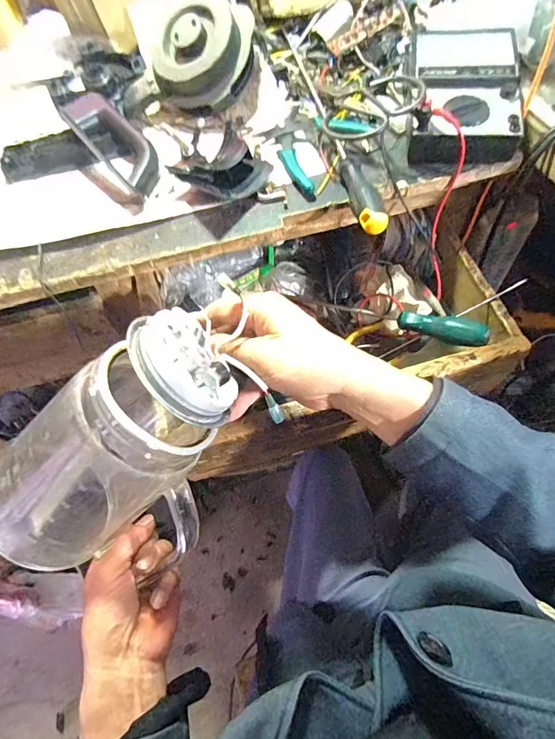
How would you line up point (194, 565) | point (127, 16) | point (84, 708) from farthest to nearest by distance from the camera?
1. point (194, 565)
2. point (127, 16)
3. point (84, 708)

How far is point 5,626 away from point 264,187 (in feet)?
3.72

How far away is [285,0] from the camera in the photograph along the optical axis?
52.0cm

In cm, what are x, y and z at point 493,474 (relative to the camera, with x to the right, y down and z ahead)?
(15.5, 7.5, 29.1)

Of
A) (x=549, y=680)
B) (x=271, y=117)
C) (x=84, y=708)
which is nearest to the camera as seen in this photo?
(x=549, y=680)

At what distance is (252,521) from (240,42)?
0.97m

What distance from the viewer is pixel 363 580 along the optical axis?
0.51 m

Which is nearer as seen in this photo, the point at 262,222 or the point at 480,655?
the point at 480,655

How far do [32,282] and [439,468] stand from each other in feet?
1.36

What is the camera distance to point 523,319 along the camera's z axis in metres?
0.71

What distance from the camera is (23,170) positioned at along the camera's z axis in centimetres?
47.4

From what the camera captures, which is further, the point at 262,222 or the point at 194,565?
the point at 194,565

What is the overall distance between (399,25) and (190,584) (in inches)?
44.87

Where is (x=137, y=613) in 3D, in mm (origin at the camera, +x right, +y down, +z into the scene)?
(-116, 202, 334)

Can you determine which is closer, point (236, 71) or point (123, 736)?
point (123, 736)

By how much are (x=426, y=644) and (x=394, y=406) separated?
149 millimetres

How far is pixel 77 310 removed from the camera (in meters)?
0.49

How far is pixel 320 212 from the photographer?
423mm

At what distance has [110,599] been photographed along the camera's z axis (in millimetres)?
327

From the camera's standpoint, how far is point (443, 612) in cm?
28.2

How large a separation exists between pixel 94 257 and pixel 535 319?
70.7 cm

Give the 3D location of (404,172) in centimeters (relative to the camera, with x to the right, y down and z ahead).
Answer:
(13.7, -21.2, 43.6)

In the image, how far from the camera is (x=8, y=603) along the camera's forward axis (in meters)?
0.86
